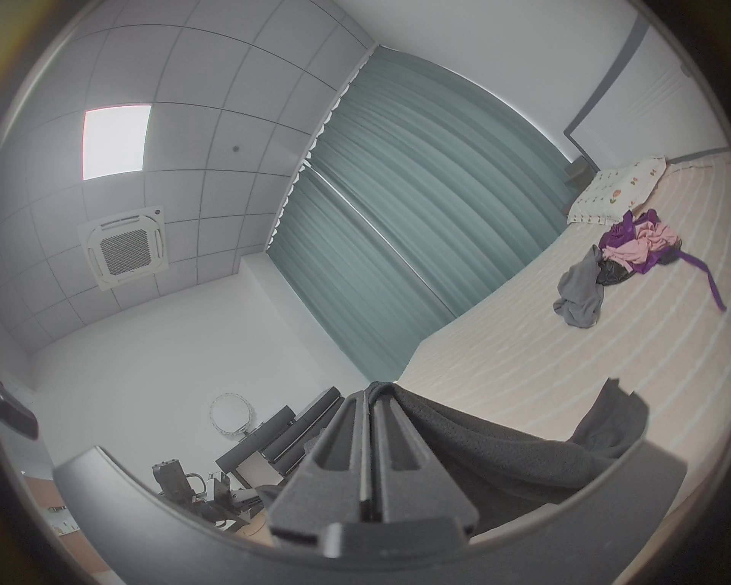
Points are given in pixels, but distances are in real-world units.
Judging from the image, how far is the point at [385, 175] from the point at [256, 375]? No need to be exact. Estimated: 2.8 m.
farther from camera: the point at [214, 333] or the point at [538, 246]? I think the point at [214, 333].
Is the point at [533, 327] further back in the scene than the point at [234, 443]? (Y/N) N.
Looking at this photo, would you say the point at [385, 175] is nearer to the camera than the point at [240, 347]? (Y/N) Y.
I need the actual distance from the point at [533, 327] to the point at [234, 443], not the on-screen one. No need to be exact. About 2.8 m.
